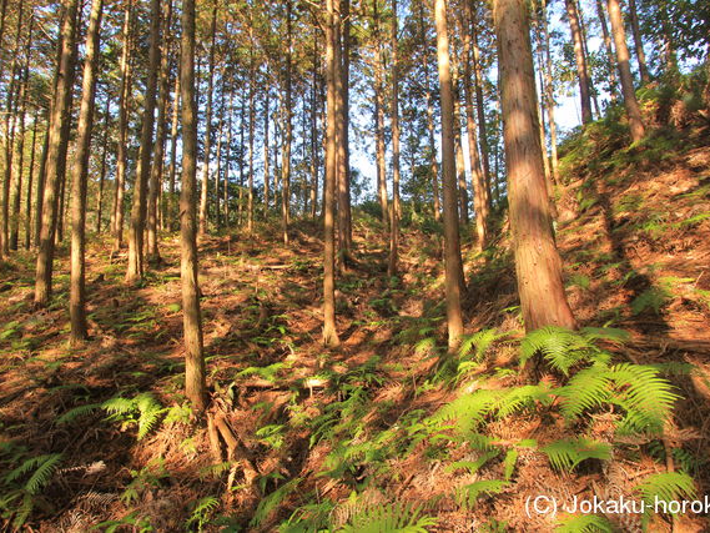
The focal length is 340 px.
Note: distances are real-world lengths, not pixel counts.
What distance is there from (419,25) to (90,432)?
18.5 meters

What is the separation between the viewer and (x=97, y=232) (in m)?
17.7

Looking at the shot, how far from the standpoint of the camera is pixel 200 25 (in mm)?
16205

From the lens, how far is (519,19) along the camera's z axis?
3.48 m

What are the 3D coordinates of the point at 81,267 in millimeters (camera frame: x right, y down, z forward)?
(-5188, 29, 6505)

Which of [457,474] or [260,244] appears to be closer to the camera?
[457,474]

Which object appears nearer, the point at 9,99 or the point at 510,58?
the point at 510,58

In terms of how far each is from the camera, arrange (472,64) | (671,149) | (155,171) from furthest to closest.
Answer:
(472,64) > (155,171) > (671,149)

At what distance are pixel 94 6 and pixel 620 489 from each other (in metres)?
10.9

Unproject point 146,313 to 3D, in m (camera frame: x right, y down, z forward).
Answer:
(-4.76, 1.09, 7.80)

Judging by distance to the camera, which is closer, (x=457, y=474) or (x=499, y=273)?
(x=457, y=474)

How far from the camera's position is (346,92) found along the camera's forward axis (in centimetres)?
1382

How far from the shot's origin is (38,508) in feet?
12.4

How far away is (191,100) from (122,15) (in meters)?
11.7

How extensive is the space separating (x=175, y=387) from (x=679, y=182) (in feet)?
32.1

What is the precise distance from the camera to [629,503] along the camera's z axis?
2006 millimetres

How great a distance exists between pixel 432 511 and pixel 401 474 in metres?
0.57

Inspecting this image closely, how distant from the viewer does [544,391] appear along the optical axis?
2.73 metres

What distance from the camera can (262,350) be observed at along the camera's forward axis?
23.5 ft

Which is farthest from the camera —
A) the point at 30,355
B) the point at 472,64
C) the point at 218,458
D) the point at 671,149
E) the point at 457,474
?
the point at 472,64

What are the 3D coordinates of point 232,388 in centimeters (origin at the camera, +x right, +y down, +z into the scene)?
(-201, 202, 561)

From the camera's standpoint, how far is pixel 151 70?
1005 cm

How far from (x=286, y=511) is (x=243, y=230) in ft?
51.4
